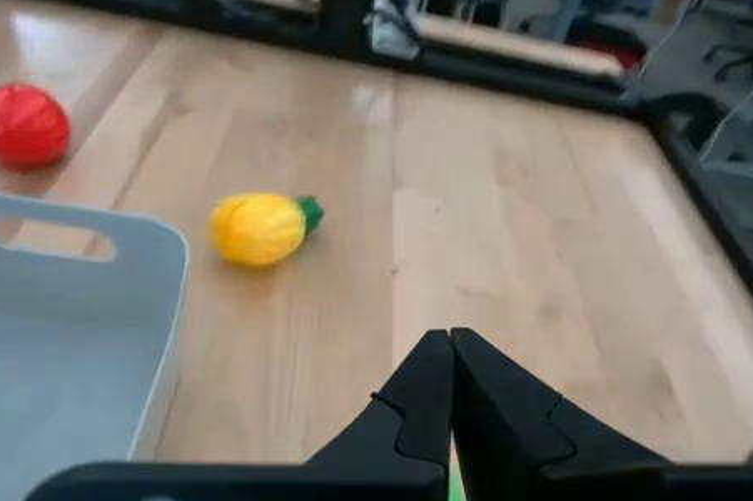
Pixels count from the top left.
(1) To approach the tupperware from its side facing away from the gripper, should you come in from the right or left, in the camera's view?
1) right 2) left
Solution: 2
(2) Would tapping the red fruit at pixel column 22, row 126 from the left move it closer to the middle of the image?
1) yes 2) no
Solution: 1
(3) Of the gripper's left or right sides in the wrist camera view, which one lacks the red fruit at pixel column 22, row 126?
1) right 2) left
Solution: 1
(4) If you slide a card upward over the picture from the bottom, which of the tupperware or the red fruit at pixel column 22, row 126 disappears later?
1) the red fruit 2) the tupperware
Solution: 1
